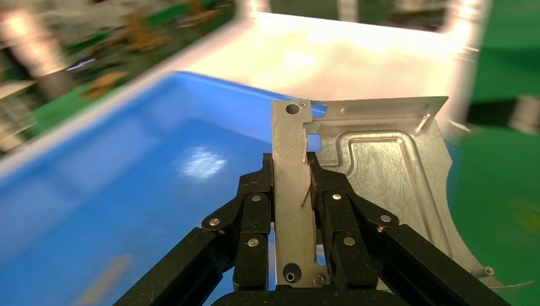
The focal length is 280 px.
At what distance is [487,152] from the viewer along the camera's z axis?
62.9 cm

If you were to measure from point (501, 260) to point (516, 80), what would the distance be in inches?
38.36

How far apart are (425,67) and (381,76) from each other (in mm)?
69

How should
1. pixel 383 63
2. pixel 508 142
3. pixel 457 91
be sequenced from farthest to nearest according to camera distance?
pixel 508 142 > pixel 383 63 > pixel 457 91

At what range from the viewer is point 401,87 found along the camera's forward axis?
419mm

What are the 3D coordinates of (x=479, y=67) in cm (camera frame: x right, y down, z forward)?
(84.3, -35.7, 110.6)

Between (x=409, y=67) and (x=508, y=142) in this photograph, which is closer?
(x=409, y=67)

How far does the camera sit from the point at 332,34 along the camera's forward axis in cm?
55.9

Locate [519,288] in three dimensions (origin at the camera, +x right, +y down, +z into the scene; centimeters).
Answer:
(37.9, 20.1, 42.0)

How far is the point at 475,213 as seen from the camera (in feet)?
1.722

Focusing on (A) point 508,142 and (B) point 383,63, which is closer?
(B) point 383,63

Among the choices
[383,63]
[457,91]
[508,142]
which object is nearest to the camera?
[457,91]

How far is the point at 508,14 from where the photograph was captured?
3.747 feet

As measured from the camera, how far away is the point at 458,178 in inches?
23.22

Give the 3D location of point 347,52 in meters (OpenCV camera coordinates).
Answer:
(0.141, -0.190, 0.506)

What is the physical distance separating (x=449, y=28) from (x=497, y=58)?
32.47 inches

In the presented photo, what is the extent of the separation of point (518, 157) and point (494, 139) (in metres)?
0.066

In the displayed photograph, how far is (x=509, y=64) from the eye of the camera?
1056 millimetres

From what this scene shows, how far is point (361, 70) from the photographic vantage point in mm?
464

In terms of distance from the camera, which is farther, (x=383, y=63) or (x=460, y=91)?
(x=383, y=63)

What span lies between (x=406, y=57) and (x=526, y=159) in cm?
39.0

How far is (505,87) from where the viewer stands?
1.105 m

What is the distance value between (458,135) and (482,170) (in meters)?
0.122
